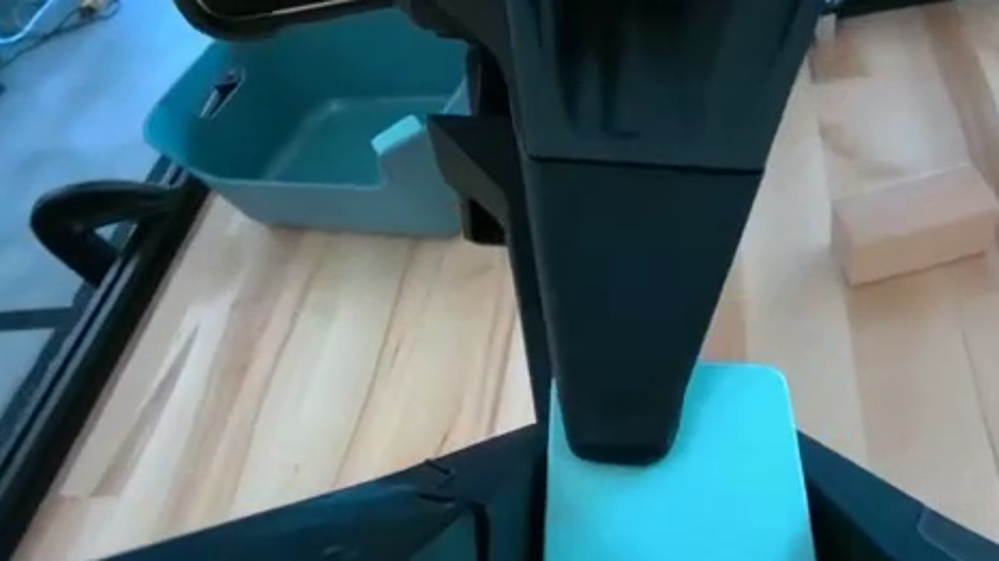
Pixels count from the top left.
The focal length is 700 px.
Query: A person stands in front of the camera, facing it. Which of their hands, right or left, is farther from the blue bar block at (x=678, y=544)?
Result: right
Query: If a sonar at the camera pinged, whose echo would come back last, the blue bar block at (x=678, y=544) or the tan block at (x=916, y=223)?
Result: the tan block
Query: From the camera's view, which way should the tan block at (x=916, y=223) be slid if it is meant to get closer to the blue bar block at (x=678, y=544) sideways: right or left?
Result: left
